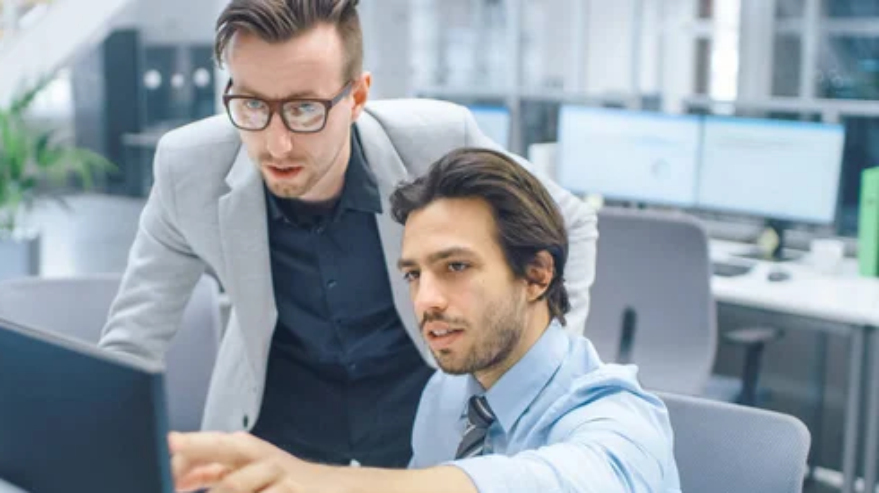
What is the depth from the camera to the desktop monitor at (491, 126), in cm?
443.4
